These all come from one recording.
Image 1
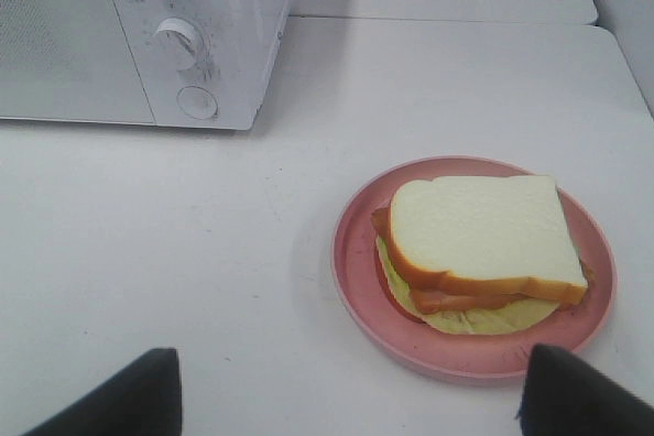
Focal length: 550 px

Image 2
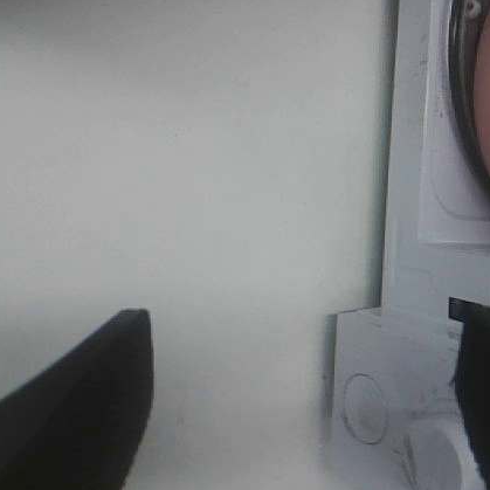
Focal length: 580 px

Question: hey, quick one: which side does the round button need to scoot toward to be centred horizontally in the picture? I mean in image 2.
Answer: Left

